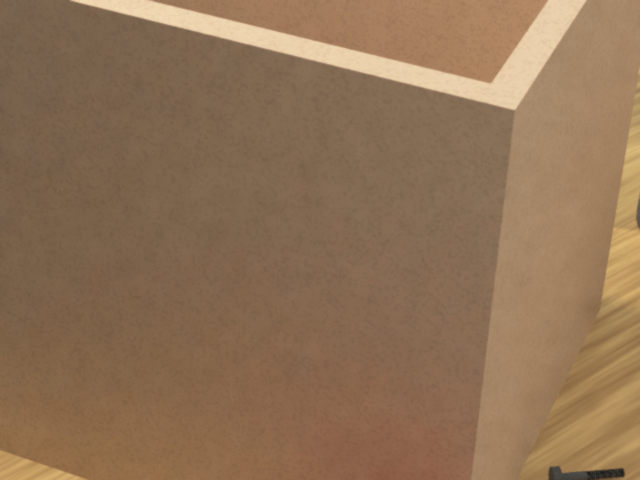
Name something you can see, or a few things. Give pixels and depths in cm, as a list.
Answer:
- bolt (584,475): 72.6 cm

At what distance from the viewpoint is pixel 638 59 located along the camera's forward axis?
0.74 meters

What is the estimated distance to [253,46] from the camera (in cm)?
57.3

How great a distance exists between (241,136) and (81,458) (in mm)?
187

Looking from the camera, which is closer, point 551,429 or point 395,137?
point 395,137

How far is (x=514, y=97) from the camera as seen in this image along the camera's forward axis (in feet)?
1.81

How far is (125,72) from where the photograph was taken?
0.60 meters

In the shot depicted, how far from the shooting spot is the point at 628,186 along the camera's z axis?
0.91 meters

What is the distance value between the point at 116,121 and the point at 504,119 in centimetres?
14.2

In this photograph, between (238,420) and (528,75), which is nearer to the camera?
(528,75)

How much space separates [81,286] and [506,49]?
21.6 centimetres

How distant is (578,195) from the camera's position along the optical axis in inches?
27.24

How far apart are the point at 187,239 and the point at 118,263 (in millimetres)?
34

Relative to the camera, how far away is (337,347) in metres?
0.63

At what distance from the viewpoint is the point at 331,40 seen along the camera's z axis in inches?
31.13

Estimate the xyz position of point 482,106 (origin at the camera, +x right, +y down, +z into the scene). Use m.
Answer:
(0.050, -0.041, 0.550)

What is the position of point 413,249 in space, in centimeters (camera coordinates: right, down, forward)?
(3.1, 0.3, 59.2)
